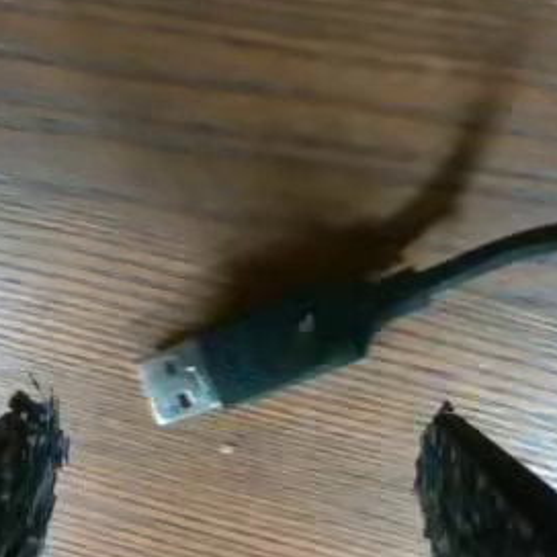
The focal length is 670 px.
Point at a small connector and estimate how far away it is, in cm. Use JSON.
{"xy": [302, 334], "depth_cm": 10.6}
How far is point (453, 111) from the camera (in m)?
0.10
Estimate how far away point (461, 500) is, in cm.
8.2
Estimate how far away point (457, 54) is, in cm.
9.8
